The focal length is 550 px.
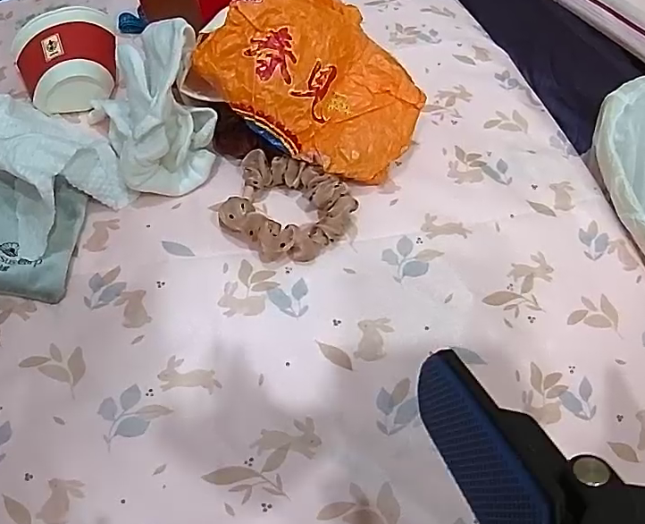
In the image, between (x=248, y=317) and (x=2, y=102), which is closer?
(x=248, y=317)

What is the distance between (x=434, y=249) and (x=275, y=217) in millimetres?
93

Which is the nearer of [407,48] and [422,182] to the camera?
[422,182]

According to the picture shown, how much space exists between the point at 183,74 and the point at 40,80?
133 mm

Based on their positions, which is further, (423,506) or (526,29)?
(526,29)

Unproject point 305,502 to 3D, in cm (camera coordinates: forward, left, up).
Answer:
(22.2, 0.3, -10.3)

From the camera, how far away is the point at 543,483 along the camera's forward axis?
0.078m

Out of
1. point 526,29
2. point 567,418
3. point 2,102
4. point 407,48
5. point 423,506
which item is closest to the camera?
point 423,506

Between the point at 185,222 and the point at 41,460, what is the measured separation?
0.154 m

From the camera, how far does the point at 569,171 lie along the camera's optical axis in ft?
1.139

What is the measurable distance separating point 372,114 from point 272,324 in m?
0.137

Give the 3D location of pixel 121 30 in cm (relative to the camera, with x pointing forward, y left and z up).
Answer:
(42.1, 16.8, 19.9)

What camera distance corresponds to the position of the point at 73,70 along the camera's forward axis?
33.1 cm

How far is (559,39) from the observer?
0.663 metres

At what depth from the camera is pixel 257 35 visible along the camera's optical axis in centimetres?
28.5

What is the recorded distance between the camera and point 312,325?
0.274 meters

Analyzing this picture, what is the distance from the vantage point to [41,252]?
0.275 meters

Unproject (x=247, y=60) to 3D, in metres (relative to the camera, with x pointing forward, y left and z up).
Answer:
(0.285, 0.039, 0.110)

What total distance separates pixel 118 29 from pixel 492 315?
1.230ft

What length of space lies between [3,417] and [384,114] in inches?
10.49

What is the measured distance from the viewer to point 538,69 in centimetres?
73.6

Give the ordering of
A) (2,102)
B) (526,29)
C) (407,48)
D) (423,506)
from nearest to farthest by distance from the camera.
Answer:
(423,506), (2,102), (407,48), (526,29)

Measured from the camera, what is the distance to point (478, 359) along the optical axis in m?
0.269
